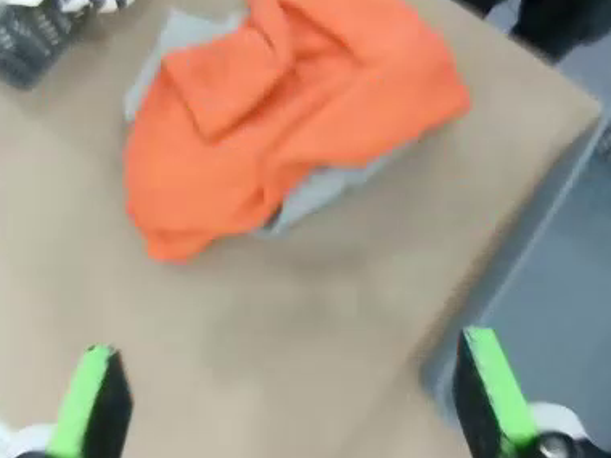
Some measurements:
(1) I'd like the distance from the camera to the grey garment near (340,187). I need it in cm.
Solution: The camera is 48.4 centimetres from the grey garment near (340,187).
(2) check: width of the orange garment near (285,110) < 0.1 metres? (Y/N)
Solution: N.
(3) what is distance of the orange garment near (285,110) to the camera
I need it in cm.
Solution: Somewhere near 45.9 centimetres.
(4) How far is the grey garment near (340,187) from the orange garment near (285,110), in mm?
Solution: ~79 millimetres
